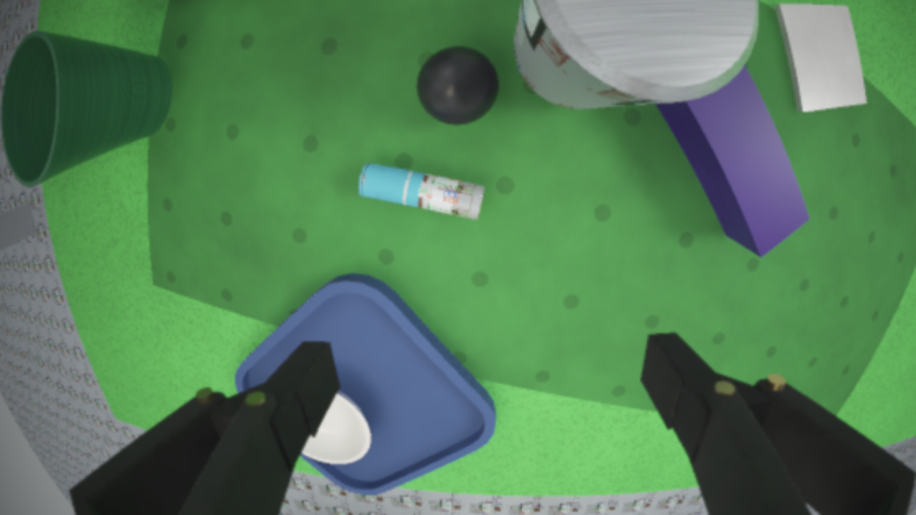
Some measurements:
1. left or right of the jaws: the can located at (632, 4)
right
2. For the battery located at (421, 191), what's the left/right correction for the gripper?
left 3.4 centimeters
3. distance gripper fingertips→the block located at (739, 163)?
about 16.0 centimeters
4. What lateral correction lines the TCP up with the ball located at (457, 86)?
left 1.4 centimeters
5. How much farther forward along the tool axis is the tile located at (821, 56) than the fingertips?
about 11.6 centimeters
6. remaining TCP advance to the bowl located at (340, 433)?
about 13.2 centimeters
